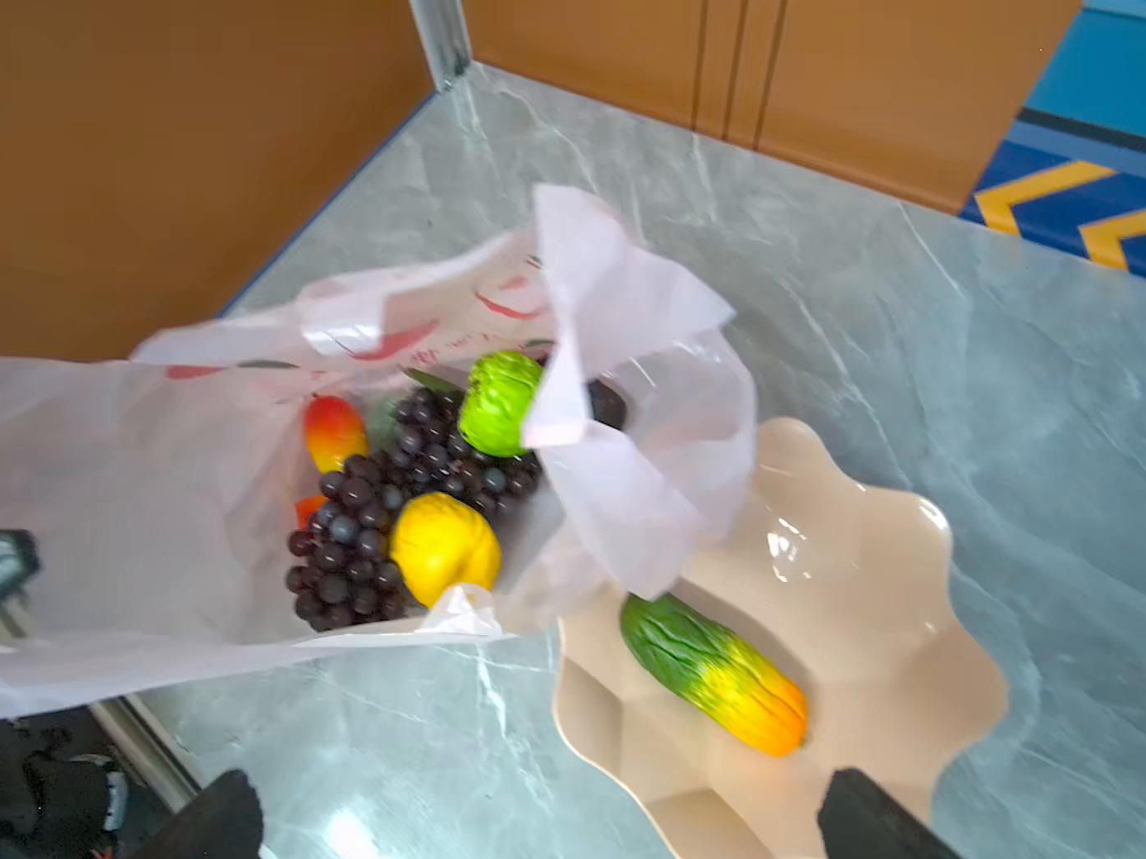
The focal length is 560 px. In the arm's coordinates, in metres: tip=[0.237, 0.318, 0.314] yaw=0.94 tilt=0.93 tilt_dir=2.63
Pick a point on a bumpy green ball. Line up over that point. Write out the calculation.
Bumpy green ball: at (499, 412)
Spot straight below the gripper: (614, 777)
Gap right in the picture: about -0.062 m
Gap up in the picture: about 0.206 m
Picture right, in the arm's axes = (cos(yaw), sin(yaw)) = (cos(0.94), sin(0.94)) = (0.590, 0.808)
Picture up, in the arm's axes = (-sin(yaw), cos(yaw)) = (-0.808, 0.590)
Move = gap right * picture right + gap up * picture up = -0.062 * (0.590, 0.808) + 0.206 * (-0.808, 0.590) = (-0.203, 0.071) m
Goal = tip + move = (0.237, 0.318) + (-0.203, 0.071) = (0.034, 0.389) m
Length of the move = sqrt((-0.203)^2 + 0.071^2) = 0.215 m
Lined up before moving (within 0.02 m)? 0.215 >= 0.02, so no
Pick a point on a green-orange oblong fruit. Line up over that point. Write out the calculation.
Green-orange oblong fruit: at (714, 675)
Spot straight below the gripper: (614, 777)
Gap right in the picture: about 0.062 m
Gap up in the picture: about 0.050 m
Picture right, in the arm's axes = (cos(yaw), sin(yaw)) = (cos(0.94), sin(0.94)) = (0.590, 0.808)
Picture up, in the arm's axes = (-sin(yaw), cos(yaw)) = (-0.808, 0.590)
Move = gap right * picture right + gap up * picture up = 0.062 * (0.590, 0.808) + 0.050 * (-0.808, 0.590) = (-0.004, 0.080) m
Goal = tip + move = (0.237, 0.318) + (-0.004, 0.080) = (0.233, 0.398) m
Length of the move = sqrt((-0.004)^2 + 0.080^2) = 0.080 m
Lined up before moving (within 0.02 m)? 0.080 >= 0.02, so no
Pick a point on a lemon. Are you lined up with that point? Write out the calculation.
Lemon: at (443, 546)
Spot straight below the gripper: (614, 777)
Gap right in the picture: about -0.103 m
Gap up in the picture: about 0.129 m
Picture right, in the arm's axes = (cos(yaw), sin(yaw)) = (cos(0.94), sin(0.94)) = (0.590, 0.808)
Picture up, in the arm's axes = (-sin(yaw), cos(yaw)) = (-0.808, 0.590)
Move = gap right * picture right + gap up * picture up = -0.103 * (0.590, 0.808) + 0.129 * (-0.808, 0.590) = (-0.165, -0.007) m
Goal = tip + move = (0.237, 0.318) + (-0.165, -0.007) = (0.072, 0.311) m
Length of the move = sqrt((-0.165)^2 + (-0.007)^2) = 0.165 m
Lined up (within 0.02 m)? 0.165 >= 0.02, so no
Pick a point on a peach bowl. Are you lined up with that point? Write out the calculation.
Peach bowl: at (874, 602)
Spot straight below the gripper: (614, 777)
Gap right in the picture: about 0.172 m
Gap up in the picture: about 0.093 m
Picture right, in the arm's axes = (cos(yaw), sin(yaw)) = (cos(0.94), sin(0.94)) = (0.590, 0.808)
Picture up, in the arm's axes = (-sin(yaw), cos(yaw)) = (-0.808, 0.590)
Move = gap right * picture right + gap up * picture up = 0.172 * (0.590, 0.808) + 0.093 * (-0.808, 0.590) = (0.026, 0.194) m
Goal = tip + move = (0.237, 0.318) + (0.026, 0.194) = (0.263, 0.512) m
Length of the move = sqrt(0.026^2 + 0.194^2) = 0.196 m
Lined up (within 0.02 m)? 0.196 >= 0.02, so no
